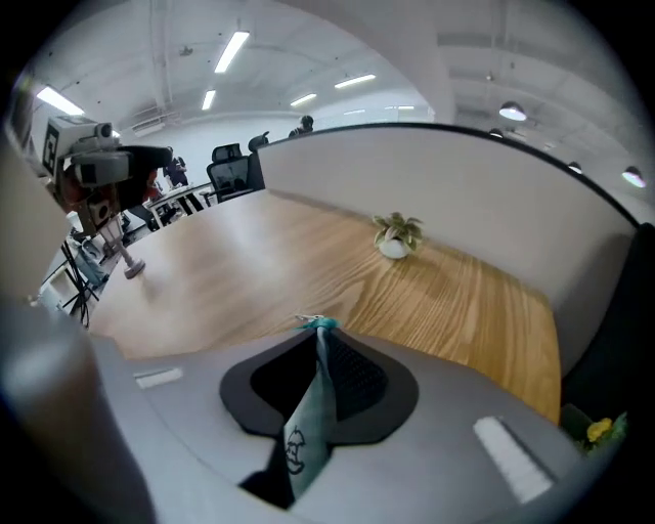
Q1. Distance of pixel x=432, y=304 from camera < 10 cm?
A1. no

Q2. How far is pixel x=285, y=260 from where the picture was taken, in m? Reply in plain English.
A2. The estimated depth of pixel x=285, y=260 from the camera is 0.298 m.

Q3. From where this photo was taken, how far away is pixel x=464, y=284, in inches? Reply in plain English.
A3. Along the camera's viewing axis, pixel x=464, y=284 is 8.4 in out.

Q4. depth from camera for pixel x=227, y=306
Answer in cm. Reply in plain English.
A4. The camera sees pixel x=227, y=306 at a depth of 21.2 cm.

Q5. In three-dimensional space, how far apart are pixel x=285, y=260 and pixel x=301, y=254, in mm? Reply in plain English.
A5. In the real scene, pixel x=285, y=260 and pixel x=301, y=254 are separated by 36 mm, point to point.

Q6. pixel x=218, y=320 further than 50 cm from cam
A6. no

